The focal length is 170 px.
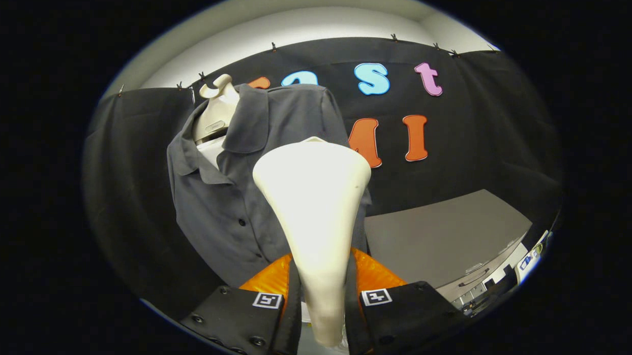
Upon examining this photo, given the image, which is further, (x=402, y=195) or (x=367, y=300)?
(x=402, y=195)

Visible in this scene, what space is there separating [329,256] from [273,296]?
51mm

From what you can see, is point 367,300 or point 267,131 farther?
point 267,131

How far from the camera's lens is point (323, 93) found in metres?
0.25

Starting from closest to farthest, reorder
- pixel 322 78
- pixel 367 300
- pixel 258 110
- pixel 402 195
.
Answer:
1. pixel 367 300
2. pixel 258 110
3. pixel 322 78
4. pixel 402 195

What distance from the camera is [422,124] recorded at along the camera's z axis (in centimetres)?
86.2

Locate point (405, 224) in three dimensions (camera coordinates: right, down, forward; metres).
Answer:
(0.282, 0.167, 0.449)

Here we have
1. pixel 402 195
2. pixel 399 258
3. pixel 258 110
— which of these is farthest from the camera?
pixel 402 195

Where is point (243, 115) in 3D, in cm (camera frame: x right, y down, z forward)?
(-11.9, -11.8, 23.8)

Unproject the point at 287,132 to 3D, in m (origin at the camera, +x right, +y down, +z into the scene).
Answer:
(-0.048, -0.086, 0.265)

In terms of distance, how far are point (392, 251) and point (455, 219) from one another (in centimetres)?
26.8

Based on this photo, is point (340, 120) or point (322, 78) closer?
point (340, 120)

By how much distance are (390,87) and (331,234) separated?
1.06 meters

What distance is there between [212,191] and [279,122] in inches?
8.07

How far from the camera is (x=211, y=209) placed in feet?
1.00

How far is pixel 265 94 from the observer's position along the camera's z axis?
0.815 feet

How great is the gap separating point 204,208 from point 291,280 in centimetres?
32.4

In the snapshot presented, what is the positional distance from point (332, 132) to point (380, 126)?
77.7 centimetres

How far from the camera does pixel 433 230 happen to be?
1.229 ft

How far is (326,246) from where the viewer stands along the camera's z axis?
10.2 centimetres

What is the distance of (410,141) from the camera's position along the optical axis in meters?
0.92

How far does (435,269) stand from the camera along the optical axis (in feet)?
0.80

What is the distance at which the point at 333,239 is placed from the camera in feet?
0.34
